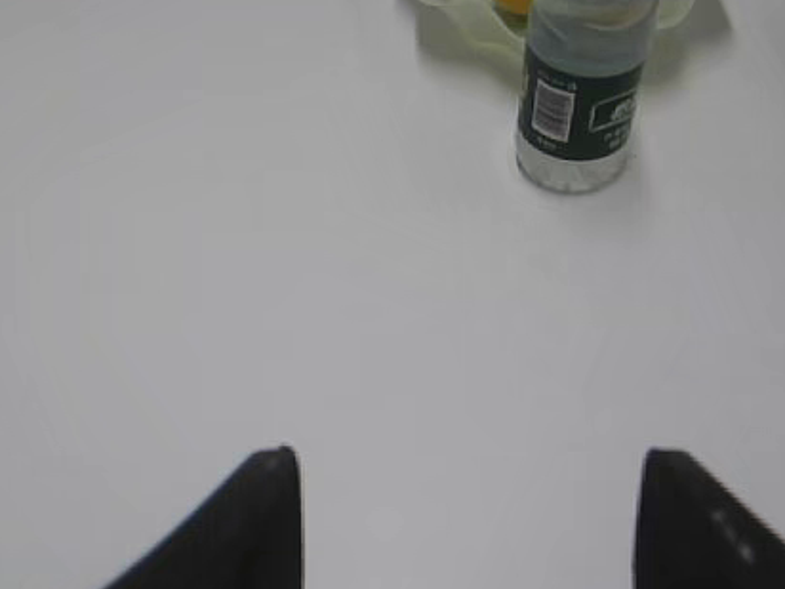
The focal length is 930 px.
For the fingertips to meet the bottle at pixel 585,44, what sideways, vertical and forward/back shift is required? Reply in plain English.
5.8 cm to the right, 1.7 cm up and 32.8 cm forward in the hand's frame.
